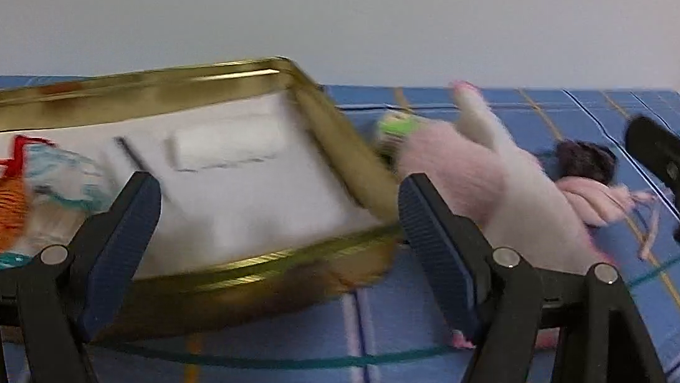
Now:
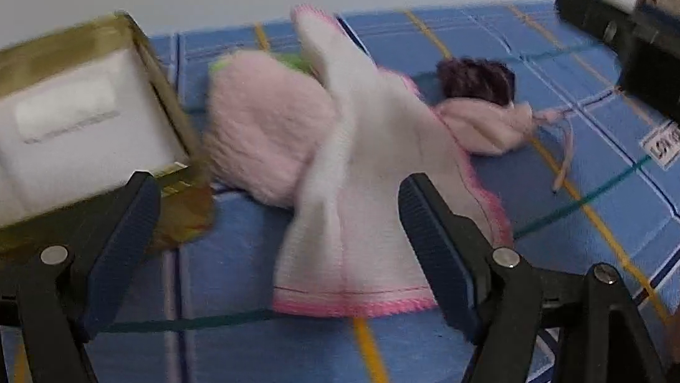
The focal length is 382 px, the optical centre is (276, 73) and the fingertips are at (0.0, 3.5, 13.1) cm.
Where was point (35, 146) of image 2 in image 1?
[189, 176]
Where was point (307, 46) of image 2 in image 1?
[471, 118]
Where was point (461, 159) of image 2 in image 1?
[580, 228]
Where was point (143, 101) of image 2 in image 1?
[305, 149]
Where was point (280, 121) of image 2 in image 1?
[469, 187]
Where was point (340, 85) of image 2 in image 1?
[504, 158]
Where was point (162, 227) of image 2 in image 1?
[342, 271]
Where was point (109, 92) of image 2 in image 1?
[277, 136]
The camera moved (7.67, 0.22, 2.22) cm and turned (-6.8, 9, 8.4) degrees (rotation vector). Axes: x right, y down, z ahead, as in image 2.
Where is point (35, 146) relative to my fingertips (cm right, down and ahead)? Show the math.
Same point in image 1: (189, 176)
Lens distortion: too large to triangulate
Depth by eye: about 22.1 cm
Right of the camera: about -16.5 cm
Down from the camera: about 5.0 cm
From the fingertips = (right, down, depth) - fingertips = (-16.5, 5.0, 22.1) - (0.0, 3.5, 13.1) = (-16.5, 1.5, 9.0) cm
Would the fingertips close on that exact spot? no
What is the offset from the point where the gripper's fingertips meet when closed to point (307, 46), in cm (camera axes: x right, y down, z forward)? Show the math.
Same point in image 1: (471, 118)
Lens distortion: too large to triangulate
Depth by eye: about 22.5 cm
Right of the camera = (x - centre x) * depth / focal length = (307 - 276) * 22.5 / 382 = 1.8 cm
Down from the camera = (y - centre y) * depth / focal length = (46 - 73) * 22.5 / 382 = -1.6 cm
From the fingertips = (right, down, depth) - fingertips = (1.8, -1.6, 22.5) - (0.0, 3.5, 13.1) = (1.8, -5.1, 9.4) cm
Would the fingertips close on that exact spot? no
